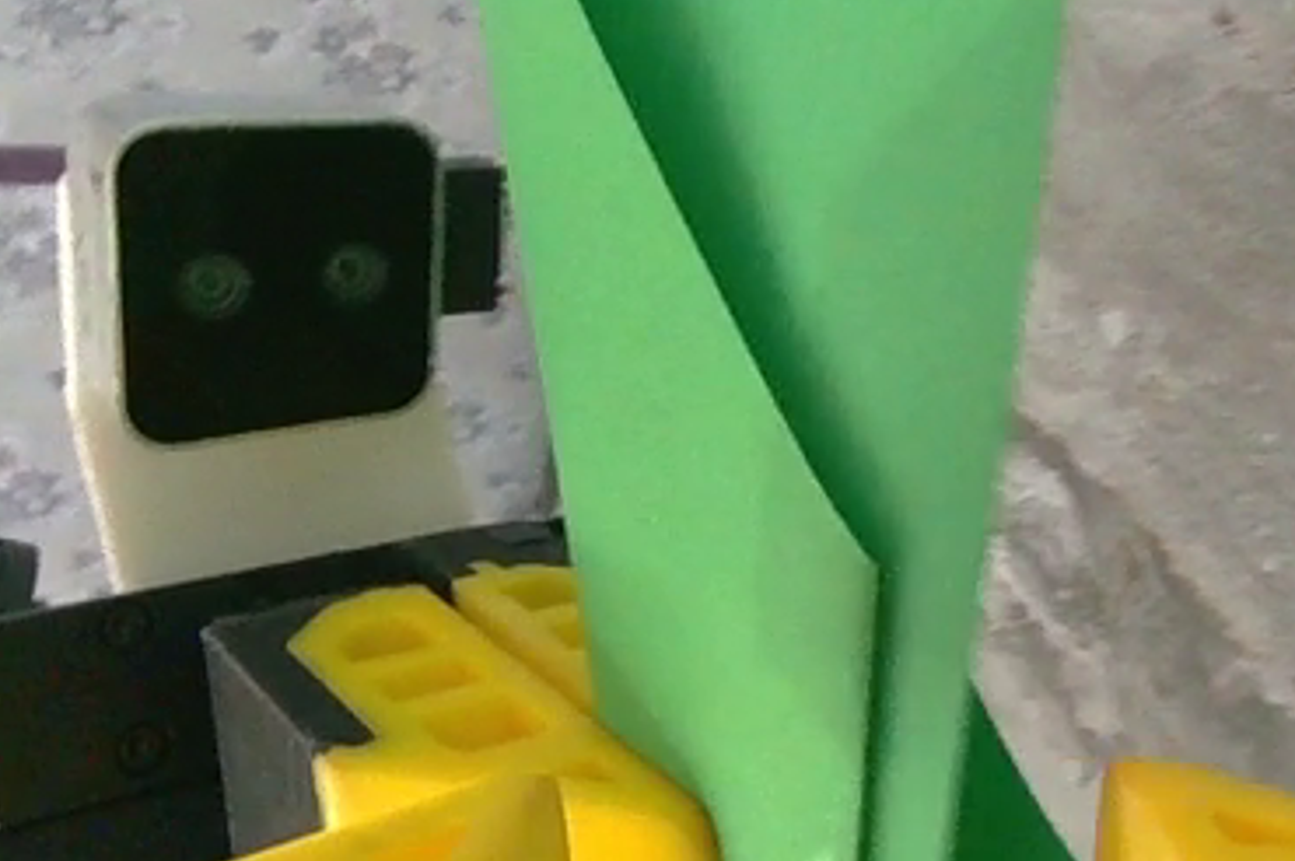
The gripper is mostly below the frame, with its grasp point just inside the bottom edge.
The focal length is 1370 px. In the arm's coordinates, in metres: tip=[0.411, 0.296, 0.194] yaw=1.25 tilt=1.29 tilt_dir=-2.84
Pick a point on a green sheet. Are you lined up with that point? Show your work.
Green sheet: at (701, 124)
Spot straight below the gripper: (967, 837)
Offset right in the image ≈ 0.004 m
Offset up in the image ≈ 0.052 m
Image right, in the arm's axes = (cos(yaw), sin(yaw)) = (cos(1.25), sin(1.25)) = (0.315, 0.949)
Image up, in the arm's axes = (-sin(yaw), cos(yaw)) = (-0.949, 0.315)
Move = offset right × image right + offset up × image up = 0.004 × (0.315, 0.949) + 0.052 × (-0.949, 0.315) = (-0.048, 0.020) m
Target = tip + move = (0.411, 0.296) + (-0.048, 0.020) = (0.363, 0.316) m
Length of the move = √((-0.048)² + 0.020²) = 0.052 m
Lined up (within 0.02 m)? 0.052 ≥ 0.02, so no
